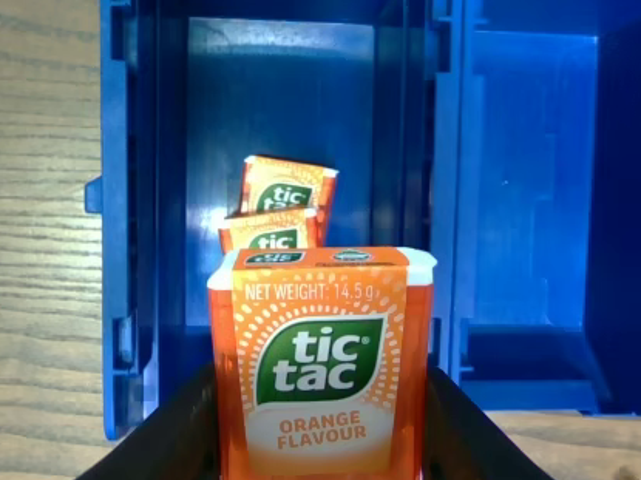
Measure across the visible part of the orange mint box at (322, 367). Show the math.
Real span ≈ 3.5 cm
Endpoints: (217, 367), (425, 367)
Span in pixels = 425 - 217 = 208 px
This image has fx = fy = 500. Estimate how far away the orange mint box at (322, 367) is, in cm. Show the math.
Distance from the camera = focal length * real span / span in pixels = 500 * 3.5 / 208 = 8.4 cm
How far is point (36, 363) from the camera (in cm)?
21.7
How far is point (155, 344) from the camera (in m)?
0.17
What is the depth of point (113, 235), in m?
0.13
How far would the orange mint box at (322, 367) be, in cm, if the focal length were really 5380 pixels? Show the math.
Distance from the camera = focal length * real span / span in pixels = 5380 * 3.5 / 208 = 90.5 cm
